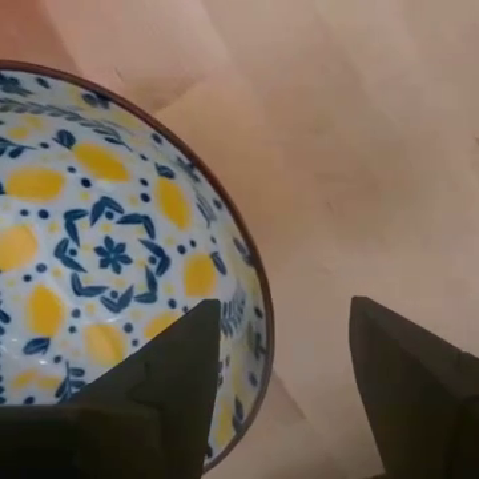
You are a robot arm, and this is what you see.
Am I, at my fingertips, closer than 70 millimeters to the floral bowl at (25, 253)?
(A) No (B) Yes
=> A
